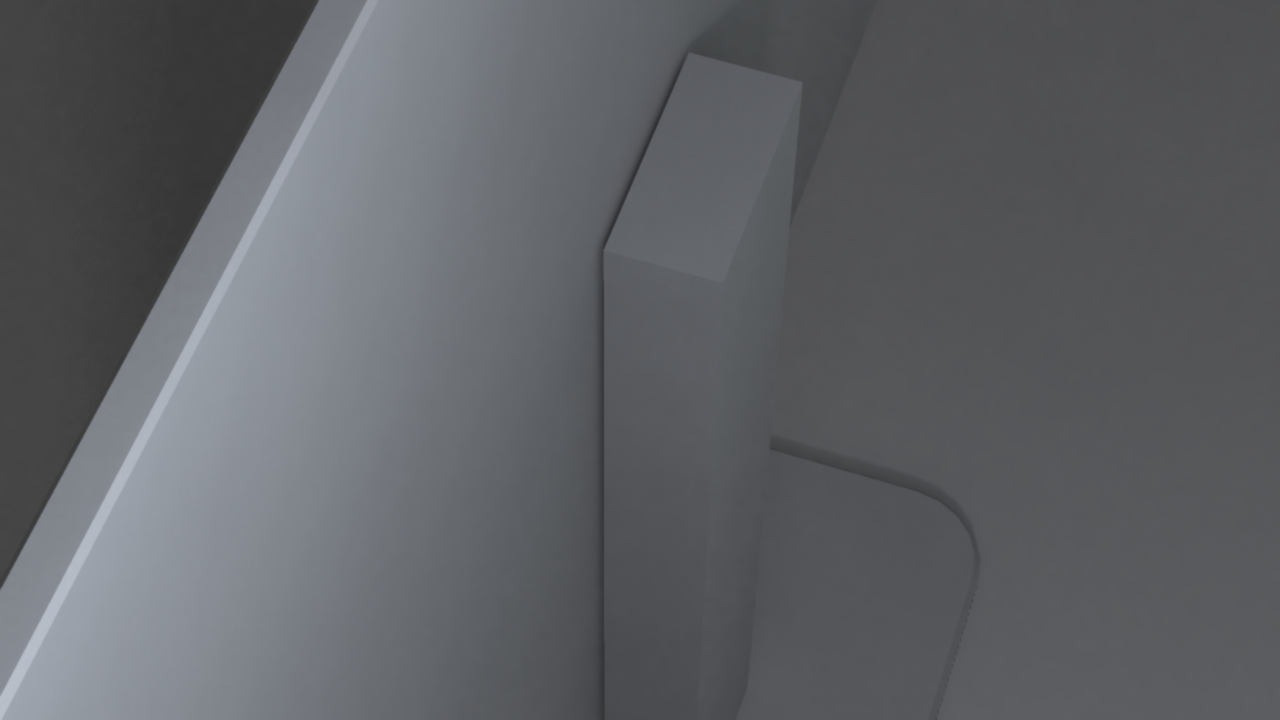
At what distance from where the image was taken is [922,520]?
825mm

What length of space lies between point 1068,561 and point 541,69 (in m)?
0.41

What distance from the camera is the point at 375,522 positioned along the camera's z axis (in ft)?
1.43

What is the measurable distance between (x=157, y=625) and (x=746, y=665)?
442 millimetres

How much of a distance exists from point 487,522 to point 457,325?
0.07 metres

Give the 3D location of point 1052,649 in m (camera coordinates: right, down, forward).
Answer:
(0.123, 0.086, 0.812)

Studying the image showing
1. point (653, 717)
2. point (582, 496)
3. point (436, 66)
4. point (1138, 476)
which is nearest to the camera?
point (436, 66)

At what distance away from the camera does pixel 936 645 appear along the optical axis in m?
0.80

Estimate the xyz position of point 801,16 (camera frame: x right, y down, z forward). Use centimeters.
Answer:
(4.3, -9.1, 72.0)

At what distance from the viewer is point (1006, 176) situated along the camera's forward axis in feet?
3.00

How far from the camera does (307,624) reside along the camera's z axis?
0.41m

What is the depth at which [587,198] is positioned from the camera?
1.718ft

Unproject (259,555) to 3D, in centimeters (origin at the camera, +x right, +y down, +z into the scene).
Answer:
(-5.3, 2.7, 37.9)

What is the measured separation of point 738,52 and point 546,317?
0.479ft

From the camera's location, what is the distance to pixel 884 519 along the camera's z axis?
825 mm

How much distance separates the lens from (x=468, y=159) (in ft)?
1.41

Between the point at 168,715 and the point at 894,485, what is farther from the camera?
the point at 894,485

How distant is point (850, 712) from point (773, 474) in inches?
3.29

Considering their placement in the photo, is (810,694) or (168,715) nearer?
(168,715)

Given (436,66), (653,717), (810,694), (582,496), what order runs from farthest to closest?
(810,694), (653,717), (582,496), (436,66)

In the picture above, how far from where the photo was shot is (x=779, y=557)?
817mm

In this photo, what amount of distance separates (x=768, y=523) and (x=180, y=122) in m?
0.25
